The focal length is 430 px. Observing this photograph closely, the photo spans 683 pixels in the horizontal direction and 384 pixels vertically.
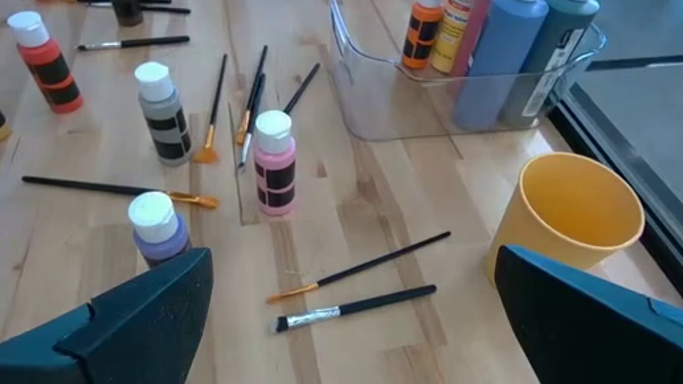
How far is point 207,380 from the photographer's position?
295 mm

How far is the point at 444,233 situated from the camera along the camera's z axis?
1.279 feet

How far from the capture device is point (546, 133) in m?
0.49

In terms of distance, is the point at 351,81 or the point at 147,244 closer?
the point at 147,244

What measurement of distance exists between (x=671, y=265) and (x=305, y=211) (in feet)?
1.07

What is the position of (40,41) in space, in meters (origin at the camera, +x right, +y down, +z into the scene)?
(-0.279, -0.139, 0.385)

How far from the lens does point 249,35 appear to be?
0.56 metres

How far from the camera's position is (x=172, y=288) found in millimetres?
82

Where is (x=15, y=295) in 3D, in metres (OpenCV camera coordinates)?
(-0.251, 0.080, 0.317)

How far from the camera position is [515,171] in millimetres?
449

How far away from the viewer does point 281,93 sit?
1.614ft

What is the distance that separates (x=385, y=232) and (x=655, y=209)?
0.26m

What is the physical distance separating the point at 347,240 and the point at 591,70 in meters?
2.18

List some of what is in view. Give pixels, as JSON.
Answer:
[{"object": "clear box", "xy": [433, 98]}]

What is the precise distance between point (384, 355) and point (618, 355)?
0.869 feet

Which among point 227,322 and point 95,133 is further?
point 95,133

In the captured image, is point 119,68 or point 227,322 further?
point 119,68

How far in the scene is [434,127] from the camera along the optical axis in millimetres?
455
